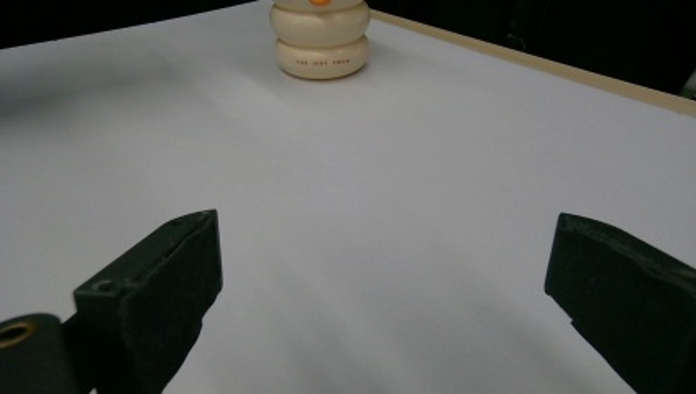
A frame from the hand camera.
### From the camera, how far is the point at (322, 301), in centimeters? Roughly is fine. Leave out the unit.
18

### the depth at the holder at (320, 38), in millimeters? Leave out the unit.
339

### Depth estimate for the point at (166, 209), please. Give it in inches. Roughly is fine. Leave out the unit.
9

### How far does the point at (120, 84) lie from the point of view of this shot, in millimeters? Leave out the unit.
369

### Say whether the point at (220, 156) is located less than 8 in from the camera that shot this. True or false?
false

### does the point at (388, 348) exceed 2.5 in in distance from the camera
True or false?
true

